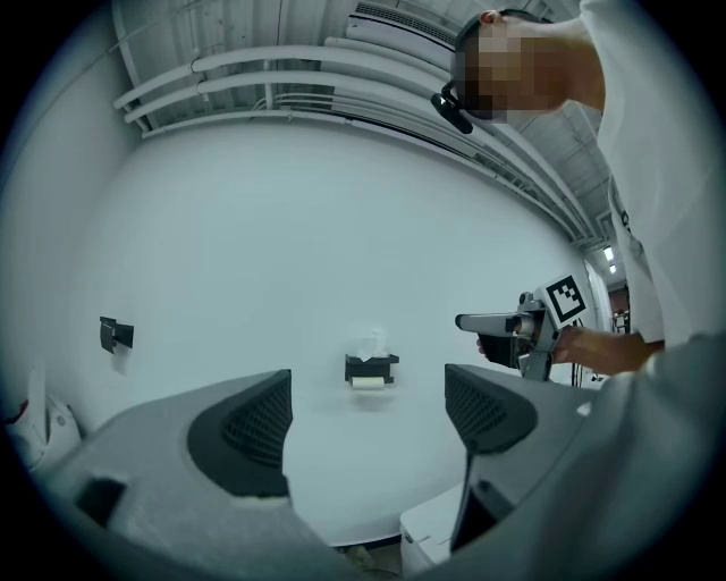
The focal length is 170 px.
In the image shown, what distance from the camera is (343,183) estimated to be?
2.702 feet

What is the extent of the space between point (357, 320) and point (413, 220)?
0.61m

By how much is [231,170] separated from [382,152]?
3.115 feet

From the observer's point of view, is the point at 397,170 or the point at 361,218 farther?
the point at 397,170

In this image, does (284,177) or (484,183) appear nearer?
(284,177)

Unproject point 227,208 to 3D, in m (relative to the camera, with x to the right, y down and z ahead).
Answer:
(-0.648, -0.378, 0.625)

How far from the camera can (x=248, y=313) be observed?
55.4cm

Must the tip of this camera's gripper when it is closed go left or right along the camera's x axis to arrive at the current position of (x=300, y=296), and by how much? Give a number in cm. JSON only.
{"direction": "left", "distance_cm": 25.8}

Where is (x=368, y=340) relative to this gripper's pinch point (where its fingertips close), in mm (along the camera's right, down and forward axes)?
(-1, 138, 502)

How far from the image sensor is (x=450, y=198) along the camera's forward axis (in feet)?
3.42

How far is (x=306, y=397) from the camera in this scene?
0.53 m

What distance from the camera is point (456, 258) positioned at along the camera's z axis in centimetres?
88.6

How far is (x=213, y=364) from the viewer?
0.47m

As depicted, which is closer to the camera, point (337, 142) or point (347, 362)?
point (347, 362)

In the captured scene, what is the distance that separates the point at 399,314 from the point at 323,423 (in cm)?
51.7

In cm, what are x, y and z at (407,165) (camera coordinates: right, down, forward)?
(28.8, -86.2, 102.0)

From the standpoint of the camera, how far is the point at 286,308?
0.60 meters

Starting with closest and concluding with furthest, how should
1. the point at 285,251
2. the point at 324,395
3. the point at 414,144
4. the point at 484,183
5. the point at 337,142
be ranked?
1. the point at 324,395
2. the point at 285,251
3. the point at 337,142
4. the point at 414,144
5. the point at 484,183

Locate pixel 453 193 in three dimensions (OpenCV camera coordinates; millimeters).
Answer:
(629, -693, 1069)

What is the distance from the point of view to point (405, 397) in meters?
0.61

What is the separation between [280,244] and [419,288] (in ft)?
2.08

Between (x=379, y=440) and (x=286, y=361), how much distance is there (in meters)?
0.48

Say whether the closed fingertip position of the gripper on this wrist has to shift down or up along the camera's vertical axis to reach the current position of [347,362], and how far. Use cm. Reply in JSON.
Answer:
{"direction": "down", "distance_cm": 20.6}

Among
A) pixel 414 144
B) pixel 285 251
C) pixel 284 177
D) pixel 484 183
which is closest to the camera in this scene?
pixel 285 251

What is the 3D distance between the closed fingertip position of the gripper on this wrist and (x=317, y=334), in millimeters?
538

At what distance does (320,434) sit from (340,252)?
719 millimetres

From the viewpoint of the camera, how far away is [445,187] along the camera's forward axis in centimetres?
106.1
